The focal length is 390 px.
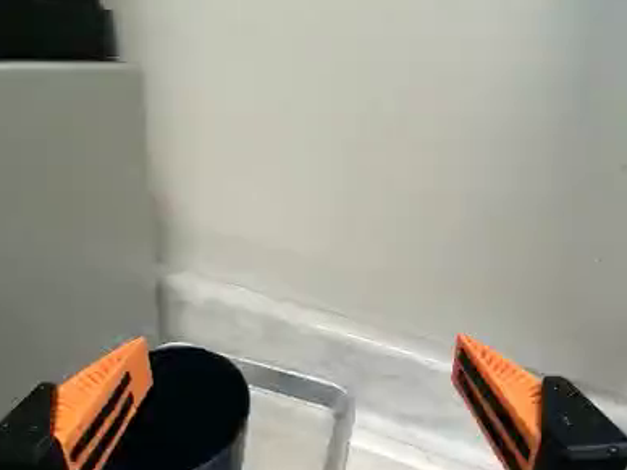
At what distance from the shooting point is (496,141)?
1.067 ft

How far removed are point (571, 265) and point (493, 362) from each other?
0.809ft

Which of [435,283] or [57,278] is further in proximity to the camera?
[435,283]

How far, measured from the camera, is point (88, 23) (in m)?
0.272

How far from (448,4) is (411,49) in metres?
0.038

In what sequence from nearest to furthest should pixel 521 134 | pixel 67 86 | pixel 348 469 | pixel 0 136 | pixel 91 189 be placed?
1. pixel 0 136
2. pixel 67 86
3. pixel 91 189
4. pixel 521 134
5. pixel 348 469

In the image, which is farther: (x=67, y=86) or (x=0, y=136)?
(x=67, y=86)

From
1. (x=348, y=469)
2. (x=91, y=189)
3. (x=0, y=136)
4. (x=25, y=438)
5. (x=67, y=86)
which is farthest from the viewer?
(x=348, y=469)

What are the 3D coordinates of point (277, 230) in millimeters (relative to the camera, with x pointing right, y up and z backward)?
(-40, 5, -411)

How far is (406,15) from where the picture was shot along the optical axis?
12.29 inches

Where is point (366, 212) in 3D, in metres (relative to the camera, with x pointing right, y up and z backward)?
(0.050, 0.021, -0.377)

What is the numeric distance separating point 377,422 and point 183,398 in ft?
0.808

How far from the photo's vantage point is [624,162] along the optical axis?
30.6 cm

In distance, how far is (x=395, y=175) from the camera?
0.357m

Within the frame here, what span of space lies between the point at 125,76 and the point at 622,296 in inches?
17.71

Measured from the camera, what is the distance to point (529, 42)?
29.7 cm

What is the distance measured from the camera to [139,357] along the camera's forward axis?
0.168 metres

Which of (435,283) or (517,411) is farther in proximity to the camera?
(435,283)

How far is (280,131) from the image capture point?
1.223 ft

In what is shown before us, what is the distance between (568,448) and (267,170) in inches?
13.11

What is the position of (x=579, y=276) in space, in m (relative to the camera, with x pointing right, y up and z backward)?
(0.231, -0.037, -0.344)

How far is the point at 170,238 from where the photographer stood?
45.5 centimetres

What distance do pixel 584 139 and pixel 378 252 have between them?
0.187m
